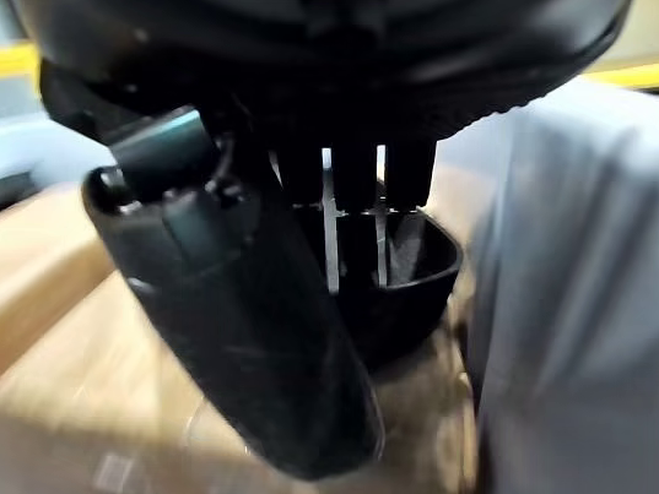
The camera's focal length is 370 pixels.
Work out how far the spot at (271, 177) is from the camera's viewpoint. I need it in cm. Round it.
6 cm
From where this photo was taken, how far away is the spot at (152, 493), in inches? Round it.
5 in
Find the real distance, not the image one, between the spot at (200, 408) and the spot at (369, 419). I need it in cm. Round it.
6 cm
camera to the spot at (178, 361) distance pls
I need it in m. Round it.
0.08 m
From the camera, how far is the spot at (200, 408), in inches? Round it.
4 in
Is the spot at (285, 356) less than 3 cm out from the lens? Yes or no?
no
